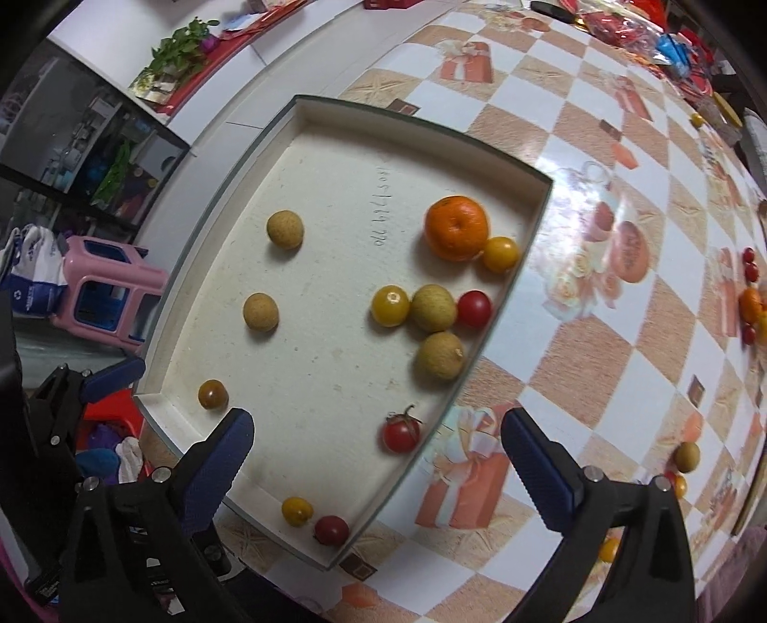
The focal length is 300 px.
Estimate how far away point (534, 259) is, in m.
0.173
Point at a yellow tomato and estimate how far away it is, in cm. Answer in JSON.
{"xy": [502, 251], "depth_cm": 15.7}
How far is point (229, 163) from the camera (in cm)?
97.0
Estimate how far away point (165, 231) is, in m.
1.006
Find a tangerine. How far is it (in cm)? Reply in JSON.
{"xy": [456, 230], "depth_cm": 15.0}
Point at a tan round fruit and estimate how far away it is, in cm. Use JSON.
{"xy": [432, 305], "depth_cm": 15.8}
